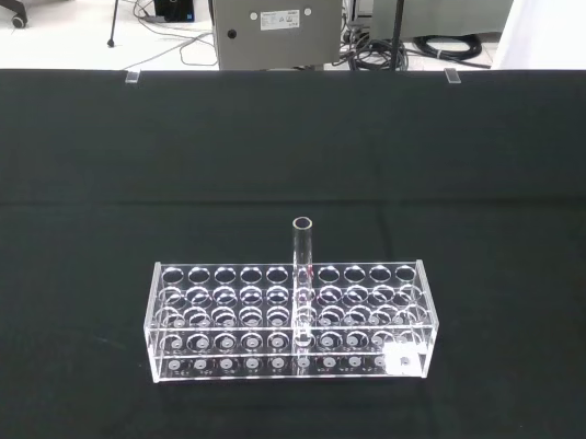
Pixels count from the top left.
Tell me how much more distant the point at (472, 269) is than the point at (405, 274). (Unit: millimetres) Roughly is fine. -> Roughly 102 mm
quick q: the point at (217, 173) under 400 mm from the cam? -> No
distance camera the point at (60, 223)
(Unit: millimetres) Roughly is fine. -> Roughly 765 mm
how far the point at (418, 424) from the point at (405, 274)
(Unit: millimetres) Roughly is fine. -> Roughly 134 mm
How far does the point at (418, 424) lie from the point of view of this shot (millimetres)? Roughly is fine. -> Roughly 574 mm
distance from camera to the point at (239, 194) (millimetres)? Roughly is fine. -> Roughly 817 mm
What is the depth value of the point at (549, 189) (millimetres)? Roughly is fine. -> Roughly 840 mm
